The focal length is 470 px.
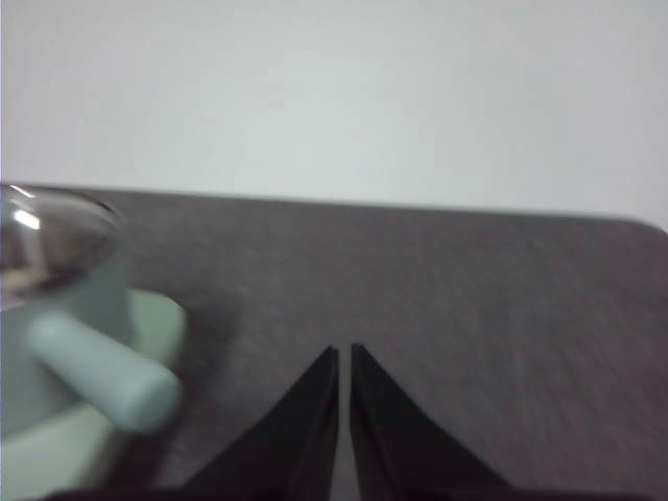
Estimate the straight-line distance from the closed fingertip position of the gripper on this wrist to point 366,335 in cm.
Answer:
32.4

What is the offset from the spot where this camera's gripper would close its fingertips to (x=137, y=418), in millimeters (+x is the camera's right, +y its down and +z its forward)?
(-91, 44, 84)

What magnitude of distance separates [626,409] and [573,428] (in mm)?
56

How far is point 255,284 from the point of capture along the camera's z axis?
1.686 feet

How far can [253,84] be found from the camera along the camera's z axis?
0.685 m

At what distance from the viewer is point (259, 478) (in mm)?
68

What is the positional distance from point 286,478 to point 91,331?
0.703 feet

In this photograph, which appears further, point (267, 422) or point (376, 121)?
point (376, 121)

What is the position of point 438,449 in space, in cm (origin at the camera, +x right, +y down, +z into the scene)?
(1.5, 3.2, 7.5)

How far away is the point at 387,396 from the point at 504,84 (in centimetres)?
66.2

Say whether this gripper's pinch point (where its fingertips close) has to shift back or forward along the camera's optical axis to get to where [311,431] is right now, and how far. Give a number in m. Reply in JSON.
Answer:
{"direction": "back", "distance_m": 0.043}

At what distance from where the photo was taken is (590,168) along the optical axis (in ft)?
2.305

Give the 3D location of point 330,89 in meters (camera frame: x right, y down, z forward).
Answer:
(-0.017, -0.231, 0.681)

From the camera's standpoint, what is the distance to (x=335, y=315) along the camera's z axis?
0.470 meters

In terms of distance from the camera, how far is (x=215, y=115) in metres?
0.707

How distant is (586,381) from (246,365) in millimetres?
288

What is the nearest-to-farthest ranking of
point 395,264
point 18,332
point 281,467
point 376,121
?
point 281,467
point 18,332
point 395,264
point 376,121

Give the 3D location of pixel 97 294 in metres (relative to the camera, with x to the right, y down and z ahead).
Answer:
(-0.141, 0.026, 0.272)

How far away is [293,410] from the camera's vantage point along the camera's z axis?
0.088 meters

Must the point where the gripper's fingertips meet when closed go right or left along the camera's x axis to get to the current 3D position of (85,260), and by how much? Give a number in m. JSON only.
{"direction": "left", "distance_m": 0.142}

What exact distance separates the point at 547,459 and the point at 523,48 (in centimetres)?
53.3

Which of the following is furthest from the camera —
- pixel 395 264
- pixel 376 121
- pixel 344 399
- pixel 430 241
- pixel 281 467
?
pixel 376 121

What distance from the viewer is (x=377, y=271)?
55.3cm

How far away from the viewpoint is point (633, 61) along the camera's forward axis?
2.094ft

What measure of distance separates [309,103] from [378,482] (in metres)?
0.660

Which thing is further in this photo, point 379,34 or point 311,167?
point 311,167
